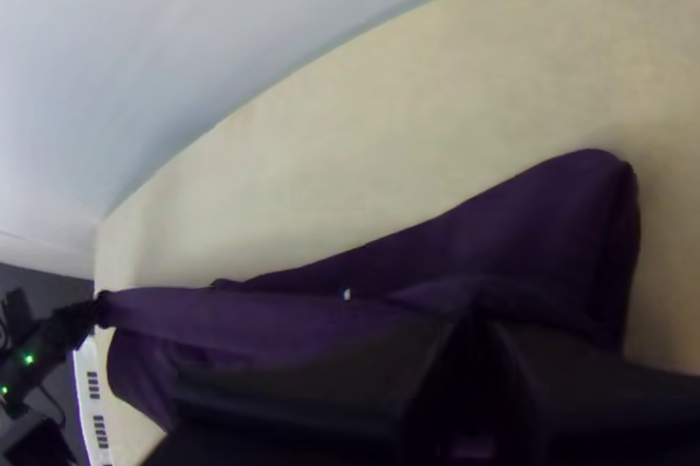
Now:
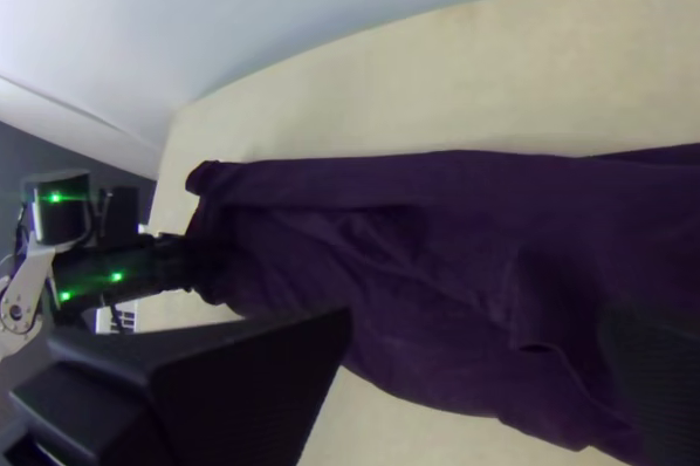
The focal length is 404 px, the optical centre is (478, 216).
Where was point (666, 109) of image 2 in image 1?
[393, 186]
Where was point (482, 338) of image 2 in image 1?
hidden
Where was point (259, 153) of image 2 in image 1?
[141, 272]
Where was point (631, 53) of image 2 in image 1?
[363, 124]
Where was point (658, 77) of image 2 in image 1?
[386, 148]
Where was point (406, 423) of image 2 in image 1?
out of view
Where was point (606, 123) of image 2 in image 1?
[339, 217]
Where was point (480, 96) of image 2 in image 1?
[252, 204]
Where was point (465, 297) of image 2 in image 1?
hidden
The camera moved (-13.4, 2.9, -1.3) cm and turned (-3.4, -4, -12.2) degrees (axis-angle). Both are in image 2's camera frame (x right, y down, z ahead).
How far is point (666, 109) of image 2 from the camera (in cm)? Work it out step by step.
Match in image 1: (393, 186)
Lens distortion: too large to triangulate
Estimated depth: about 21.2 cm
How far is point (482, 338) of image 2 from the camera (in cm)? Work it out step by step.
Match in image 1: hidden, so can't triangulate
Estimated depth: about 19.5 cm
